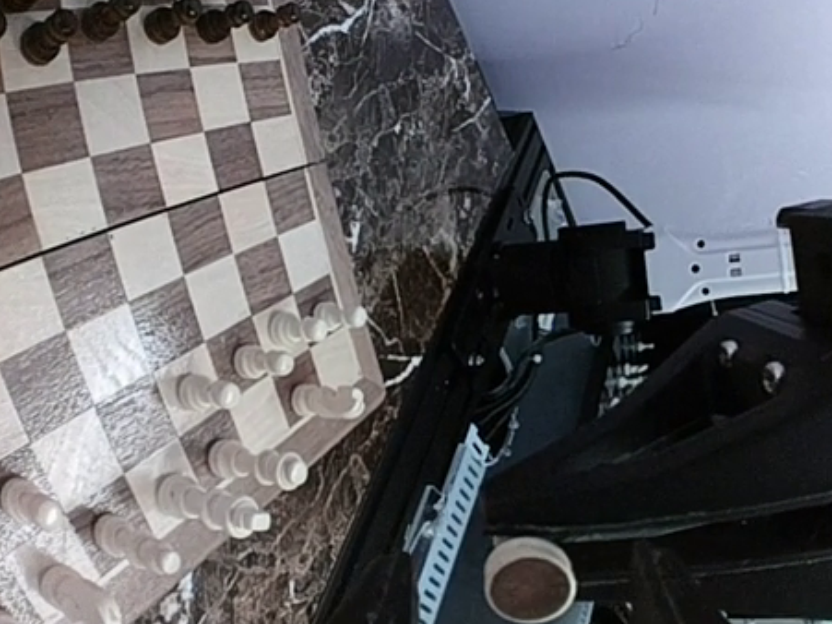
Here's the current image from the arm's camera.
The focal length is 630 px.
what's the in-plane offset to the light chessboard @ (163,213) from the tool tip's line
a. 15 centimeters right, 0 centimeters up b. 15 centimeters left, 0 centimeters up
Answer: b
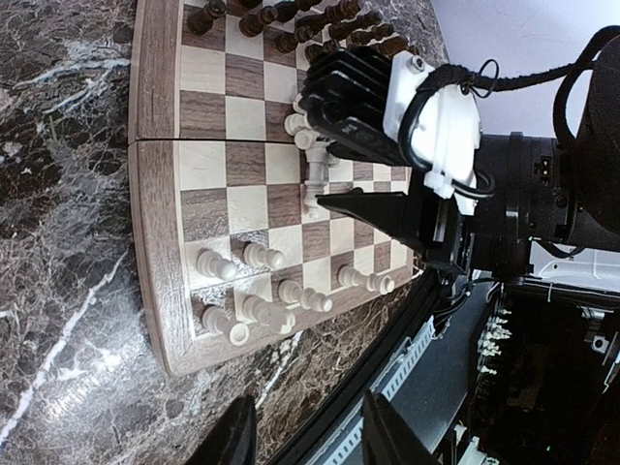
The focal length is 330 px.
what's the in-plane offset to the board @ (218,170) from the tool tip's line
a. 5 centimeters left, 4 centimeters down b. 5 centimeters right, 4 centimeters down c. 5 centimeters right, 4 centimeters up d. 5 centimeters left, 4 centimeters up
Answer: d
